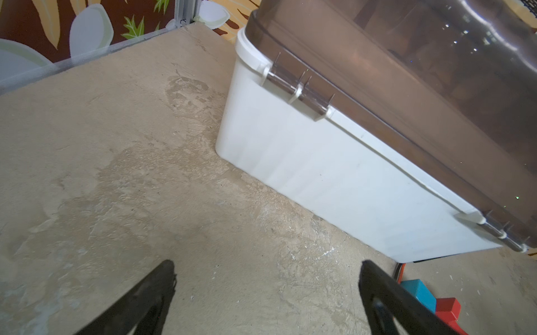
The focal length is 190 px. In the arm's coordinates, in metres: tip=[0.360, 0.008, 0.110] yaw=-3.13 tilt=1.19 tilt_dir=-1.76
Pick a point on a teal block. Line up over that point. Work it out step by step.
Teal block: pixel (414, 286)
Going straight down, the gripper lands at: (215, 297)
Error right in the image ≈ 0.246 m
Error up in the image ≈ 0.016 m
Image right, in the arm's axes = (cos(yaw), sin(yaw)) = (cos(-3.13), sin(-3.13)) = (-1.000, -0.012)
Image up, in the arm's axes = (-sin(yaw), cos(yaw)) = (0.012, -1.000)
Move = error right * image right + error up * image up = 0.246 * (-1.000, -0.012) + 0.016 * (0.012, -1.000) = (-0.246, -0.019) m
Goal = tip + move = (0.360, 0.008) + (-0.246, -0.019) = (0.114, -0.011) m
Distance to move = sqrt((-0.246)^2 + (-0.019)^2) = 0.247 m
Lined up to begin with (within 0.02 m)? 0.247 >= 0.02, so no
